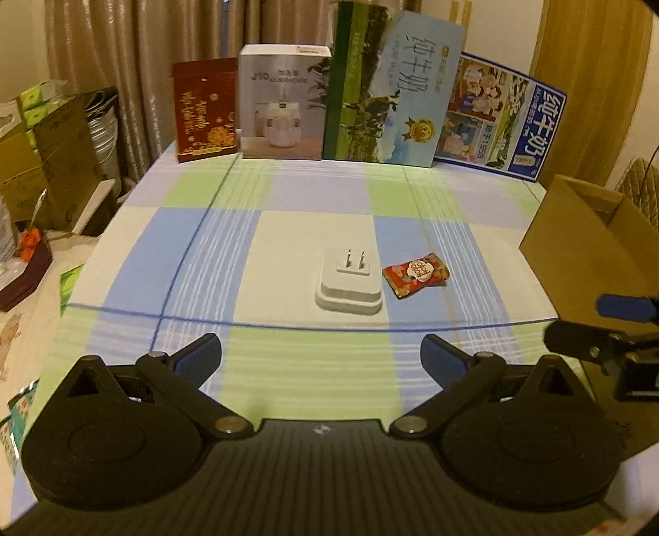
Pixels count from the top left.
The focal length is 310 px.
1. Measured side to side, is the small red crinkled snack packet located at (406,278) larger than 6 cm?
no
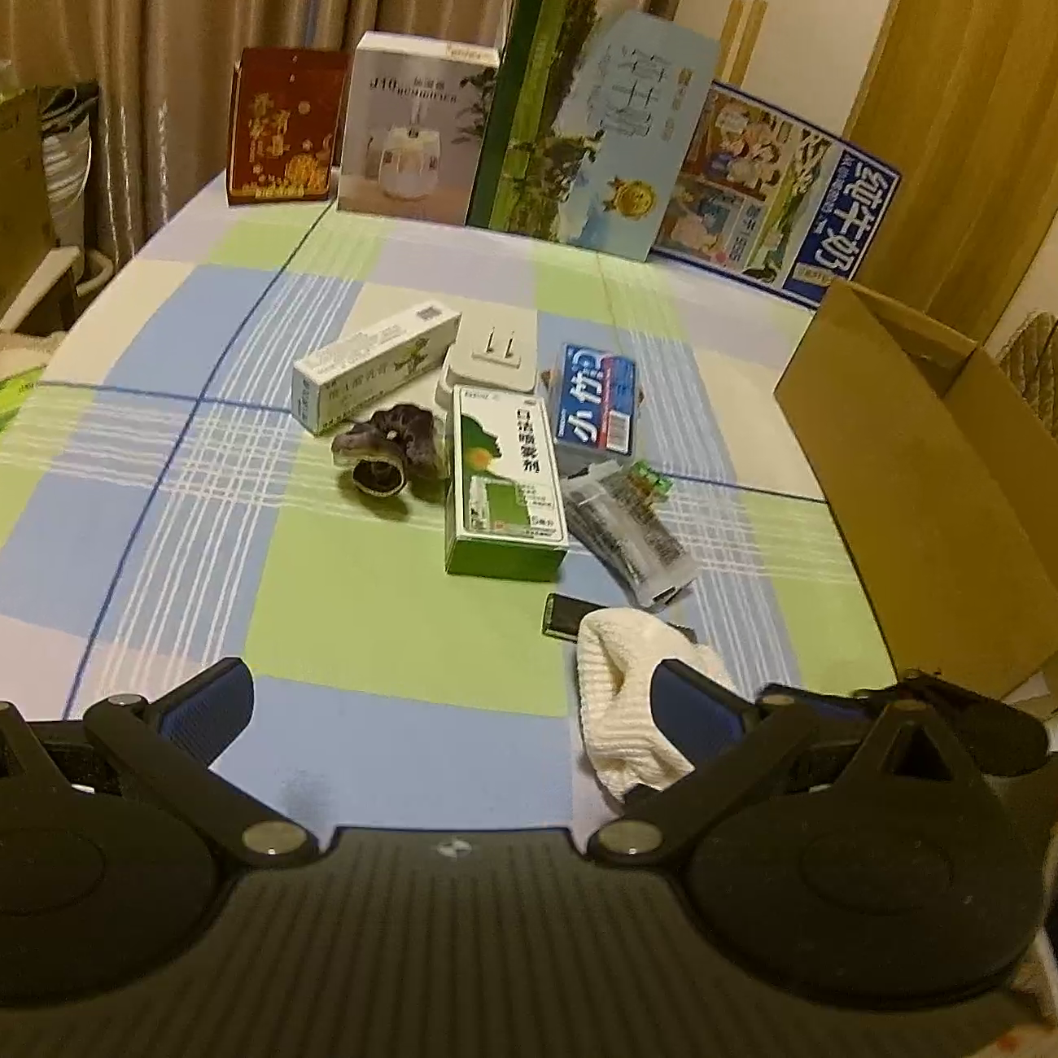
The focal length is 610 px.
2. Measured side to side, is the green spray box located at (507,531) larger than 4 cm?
yes
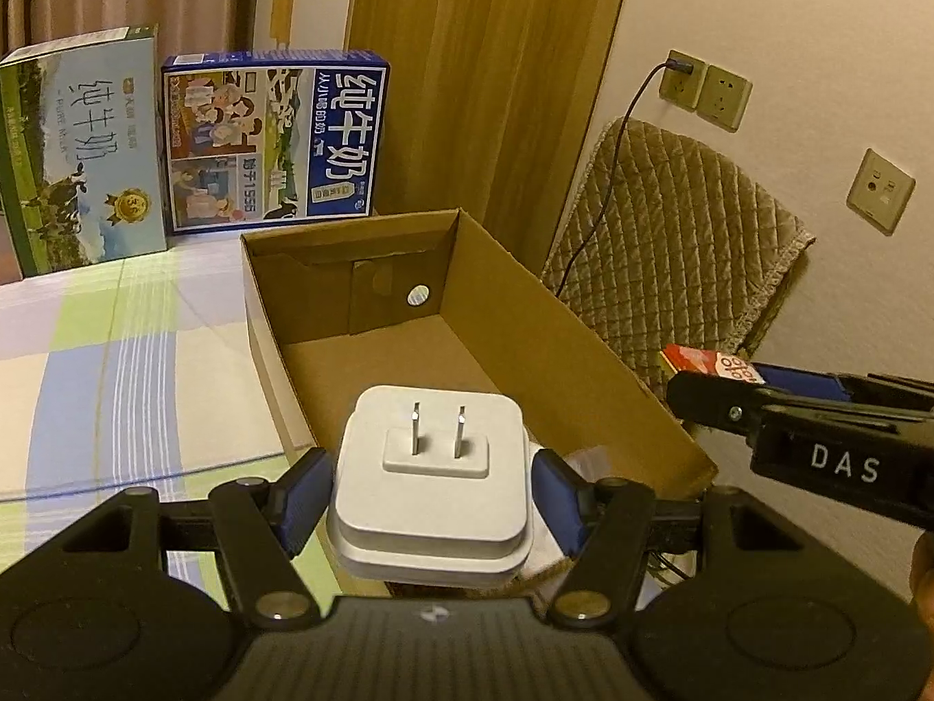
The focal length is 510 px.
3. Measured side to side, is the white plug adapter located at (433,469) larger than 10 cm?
no
